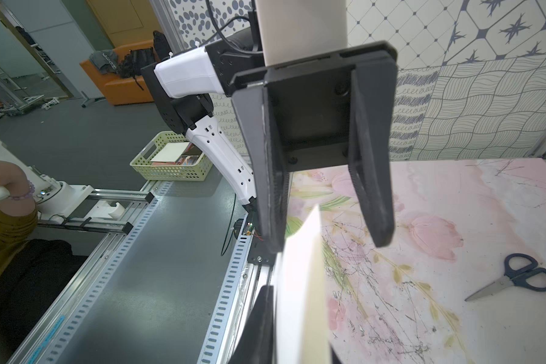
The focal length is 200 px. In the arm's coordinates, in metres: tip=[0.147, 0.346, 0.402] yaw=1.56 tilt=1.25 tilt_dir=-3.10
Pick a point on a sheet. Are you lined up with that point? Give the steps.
Sheet: at (301, 282)
Where the gripper would land if lowered vertically: (281, 294)
Gap right in the picture ≈ 0.010 m
Gap up in the picture ≈ -0.004 m
Picture right, in the arm's axes = (cos(yaw), sin(yaw)) = (cos(1.56), sin(1.56)) = (0.011, 1.000)
Picture up, in the arm's axes = (-sin(yaw), cos(yaw)) = (-1.000, 0.011)
Move = gap right × picture right + gap up × picture up = 0.010 × (0.011, 1.000) + (-0.004) × (-1.000, 0.011) = (0.004, 0.010) m
Goal = tip + move = (0.147, 0.346) + (0.004, 0.010) = (0.151, 0.356) m
Distance to move = √(0.004² + 0.010²) = 0.011 m
Lined up (within 0.02 m)? 0.011 < 0.02, so yes
